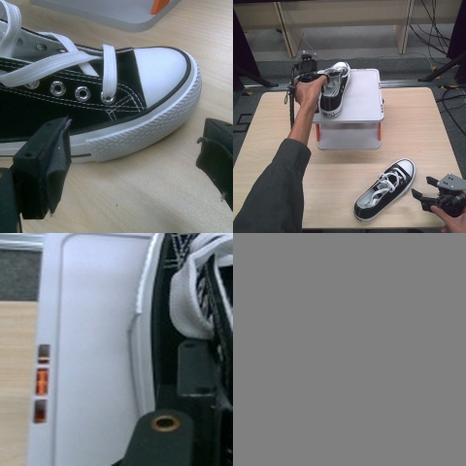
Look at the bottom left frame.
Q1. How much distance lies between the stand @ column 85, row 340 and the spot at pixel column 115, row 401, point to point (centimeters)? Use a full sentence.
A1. The segment joining the stand @ column 85, row 340 and the spot at pixel column 115, row 401 has a length of 3.3 centimeters.

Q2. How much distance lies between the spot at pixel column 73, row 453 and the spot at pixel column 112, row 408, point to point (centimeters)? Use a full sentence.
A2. The segment joining the spot at pixel column 73, row 453 and the spot at pixel column 112, row 408 has a length of 2.4 centimeters.

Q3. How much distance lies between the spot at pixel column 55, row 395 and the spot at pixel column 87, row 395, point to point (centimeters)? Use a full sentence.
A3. The segment joining the spot at pixel column 55, row 395 and the spot at pixel column 87, row 395 has a length of 1.3 centimeters.

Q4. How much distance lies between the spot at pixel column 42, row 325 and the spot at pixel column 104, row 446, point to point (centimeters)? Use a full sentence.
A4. The segment joining the spot at pixel column 42, row 325 and the spot at pixel column 104, row 446 has a length of 6.3 centimeters.

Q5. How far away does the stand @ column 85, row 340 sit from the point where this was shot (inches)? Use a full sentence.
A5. In this image, the depth of the stand @ column 85, row 340 is roughly 6.9 inches.

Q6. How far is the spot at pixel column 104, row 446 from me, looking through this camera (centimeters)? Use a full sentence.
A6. From the lens, the spot at pixel column 104, row 446 is about 15.2 centimeters away.

